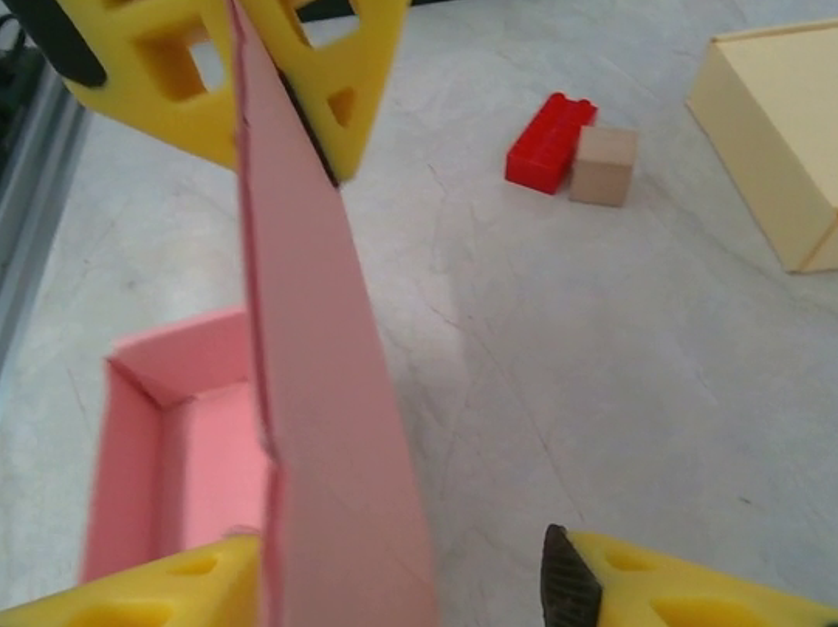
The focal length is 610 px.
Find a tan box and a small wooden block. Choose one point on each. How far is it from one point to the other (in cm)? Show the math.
Tan box: pixel (800, 104), depth ≈ 31.7 cm
Small wooden block: pixel (606, 149), depth ≈ 32.4 cm
Offset in the image plane ≈ 10.2 cm
Depth offset = 32.4 - 31.7 = 0.7 cm
Distance = sqrt(offset in the image plane^2 + depth offset^2) = sqrt(10.2^2 + 0.7^2) = 10.2 cm
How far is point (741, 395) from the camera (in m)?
0.27
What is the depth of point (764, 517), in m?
0.24
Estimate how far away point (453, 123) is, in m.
0.40
